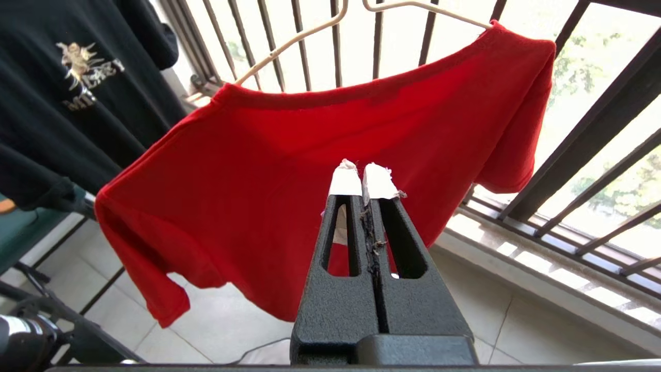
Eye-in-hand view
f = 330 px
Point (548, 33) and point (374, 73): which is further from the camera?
Point (374, 73) is deeper.
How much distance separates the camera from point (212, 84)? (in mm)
About 1620 mm.
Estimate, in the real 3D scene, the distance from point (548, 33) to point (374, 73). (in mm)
~445 mm
